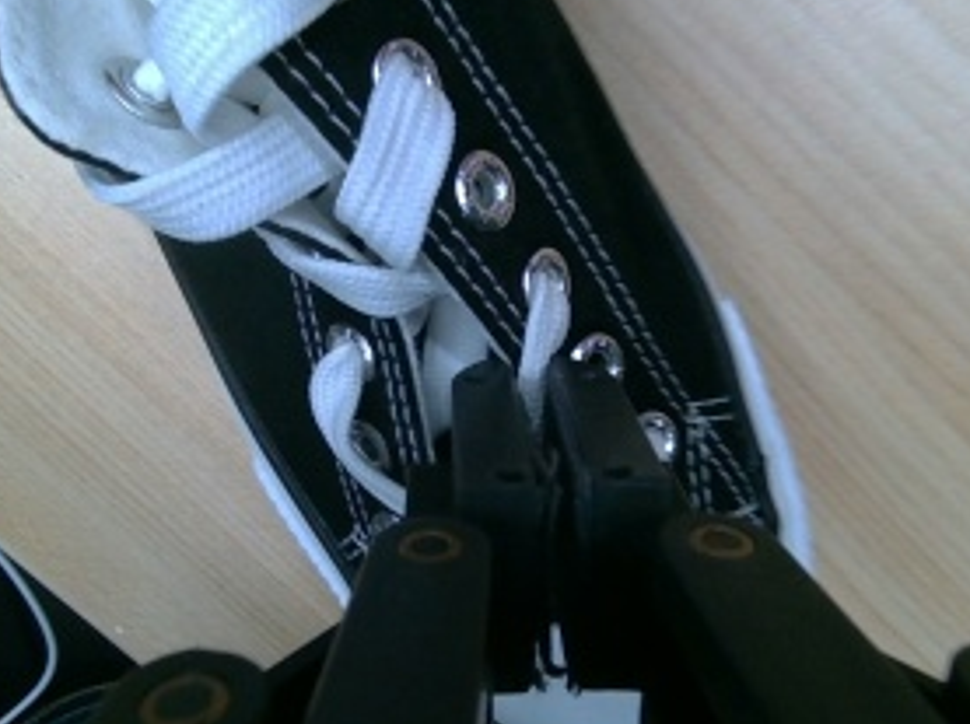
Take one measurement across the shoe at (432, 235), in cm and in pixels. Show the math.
Physical span ≈ 7.2 cm
Edges: (217, 363), (618, 126)
Span in the image = √((618 - 217)² + (363 - 126)²) = 466 px
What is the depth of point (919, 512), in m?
0.166
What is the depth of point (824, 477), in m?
0.165
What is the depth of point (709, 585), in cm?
6.4
